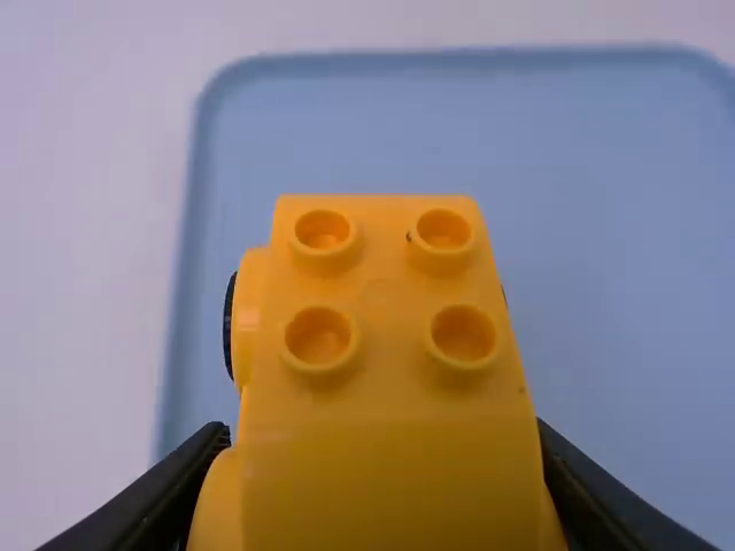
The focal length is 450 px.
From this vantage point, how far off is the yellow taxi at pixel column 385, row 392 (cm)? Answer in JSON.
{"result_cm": 6.6}
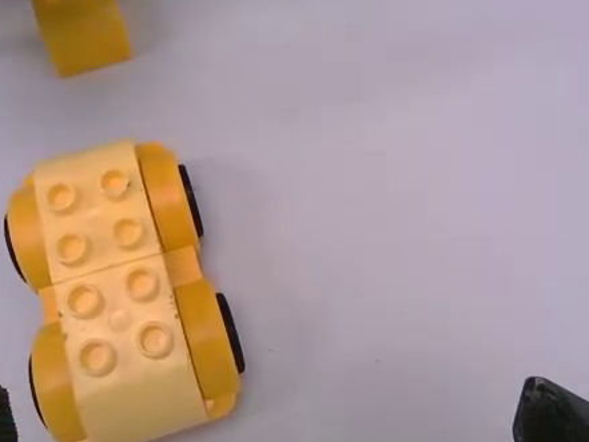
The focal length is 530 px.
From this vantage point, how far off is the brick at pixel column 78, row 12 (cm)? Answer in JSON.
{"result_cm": 19.9}
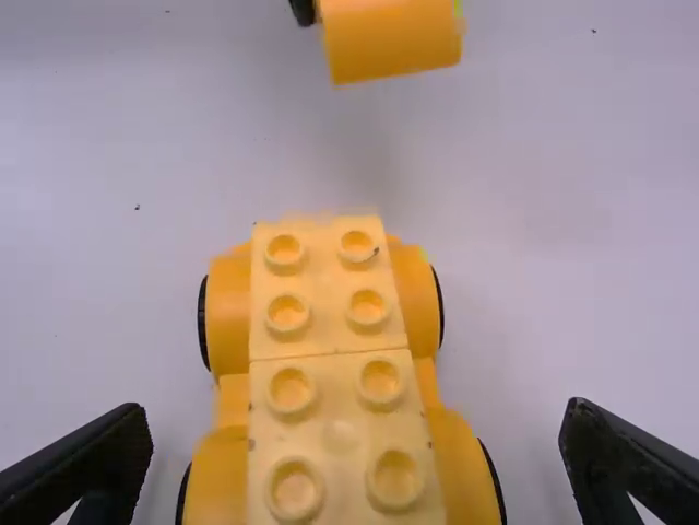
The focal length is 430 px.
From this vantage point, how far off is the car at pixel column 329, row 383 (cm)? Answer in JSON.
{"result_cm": 8.0}
